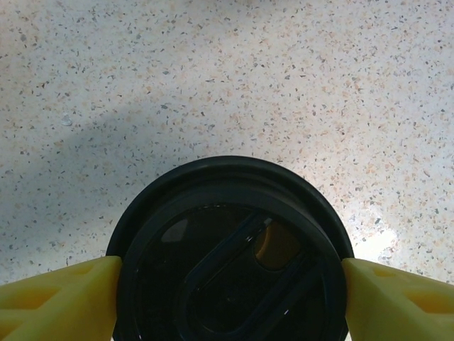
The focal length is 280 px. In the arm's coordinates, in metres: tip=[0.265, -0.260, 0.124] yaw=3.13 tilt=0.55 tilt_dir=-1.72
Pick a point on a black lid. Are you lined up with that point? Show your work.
Black lid: pixel (232, 248)
Going straight down, the gripper lands at: (230, 271)
Error right in the image ≈ 0.000 m
Error up in the image ≈ 0.009 m
Image right, in the arm's axes = (cos(yaw), sin(yaw)) = (cos(3.13), sin(3.13)) = (-1.000, 0.012)
Image up, in the arm's axes = (-sin(yaw), cos(yaw)) = (-0.012, -1.000)
Move = error right × image right + error up × image up = 0.000 × (-1.000, 0.012) + 0.009 × (-0.012, -1.000) = (0.000, -0.009) m
Goal = tip + move = (0.265, -0.260) + (0.000, -0.009) = (0.265, -0.269) m
Length of the move = √(0.000² + (-0.009)²) = 0.009 m
Lined up (within 0.02 m)? 0.009 < 0.02, so yes
